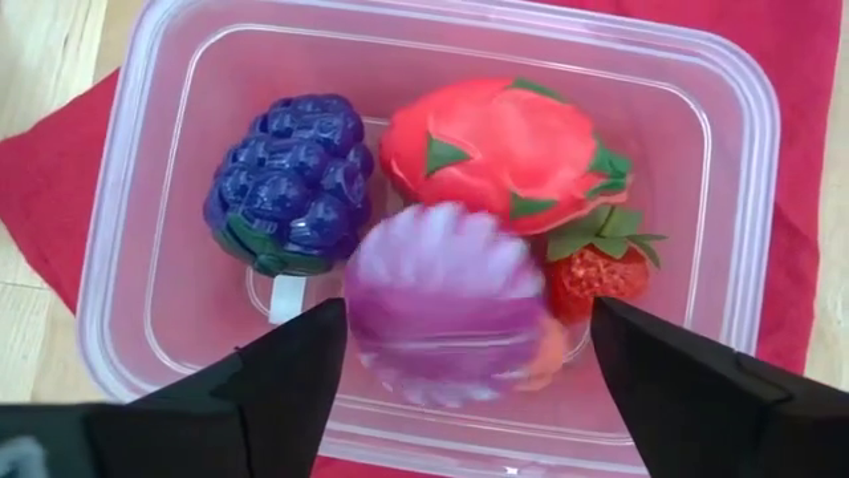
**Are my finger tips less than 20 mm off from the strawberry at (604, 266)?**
no

